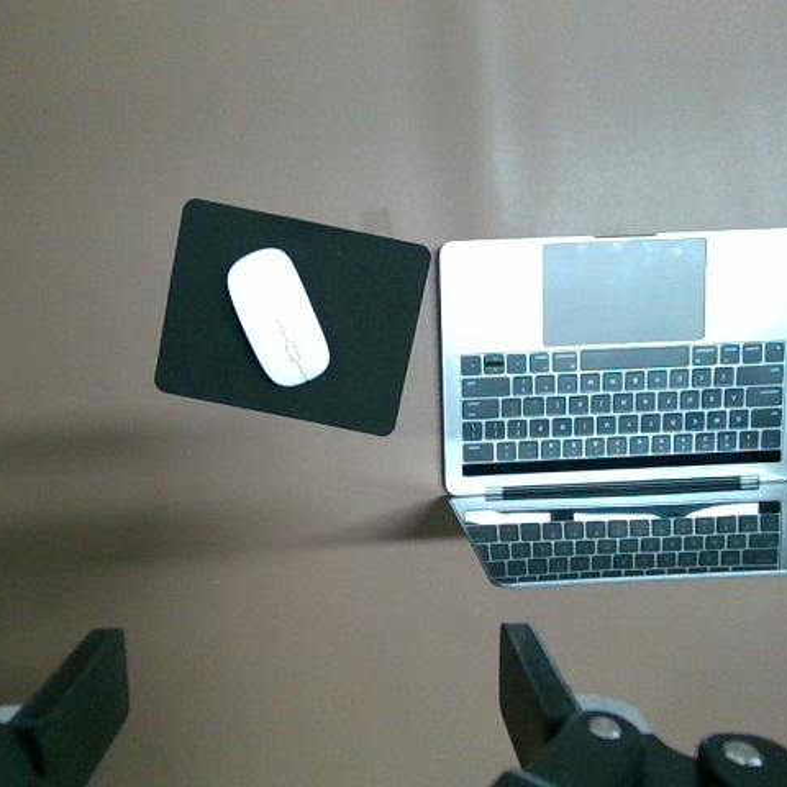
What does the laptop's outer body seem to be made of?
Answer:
Silver-coloured metal
How far off is the silver-grey laptop @ (625,353) from the fingertips in each gripper direction? Reply in plain English.
Answer:
From the current fingertip position, the silver-grey laptop @ (625,353) is reached by moving 233 mm right, 70 mm up and 368 mm forward.
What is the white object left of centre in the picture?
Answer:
A computer mouse
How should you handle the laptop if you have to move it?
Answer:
Support it from under its base and avoid pulling on the screen.
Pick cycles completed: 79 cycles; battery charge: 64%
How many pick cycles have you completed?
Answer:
You have completed 79 pick cycles.
